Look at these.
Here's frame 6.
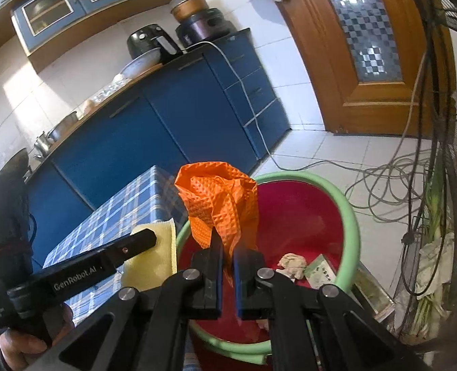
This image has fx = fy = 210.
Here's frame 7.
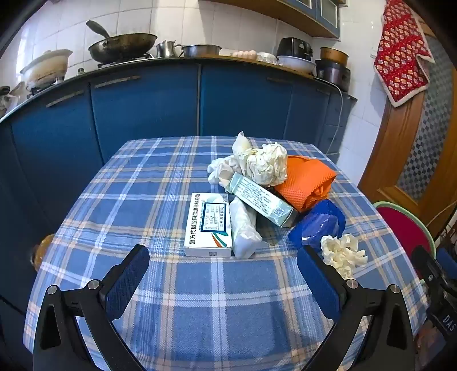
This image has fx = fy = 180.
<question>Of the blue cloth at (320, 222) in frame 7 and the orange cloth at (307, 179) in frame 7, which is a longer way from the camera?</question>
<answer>orange cloth</answer>
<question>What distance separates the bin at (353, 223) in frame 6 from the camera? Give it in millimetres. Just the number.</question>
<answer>167</answer>
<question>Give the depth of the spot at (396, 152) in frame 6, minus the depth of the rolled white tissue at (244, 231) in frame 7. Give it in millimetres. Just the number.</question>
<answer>623</answer>
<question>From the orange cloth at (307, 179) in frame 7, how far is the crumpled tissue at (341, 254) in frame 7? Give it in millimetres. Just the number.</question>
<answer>101</answer>
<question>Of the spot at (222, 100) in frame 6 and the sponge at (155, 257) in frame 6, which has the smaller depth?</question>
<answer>sponge at (155, 257) in frame 6</answer>
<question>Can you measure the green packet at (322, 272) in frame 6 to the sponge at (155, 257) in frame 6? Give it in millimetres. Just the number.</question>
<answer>315</answer>
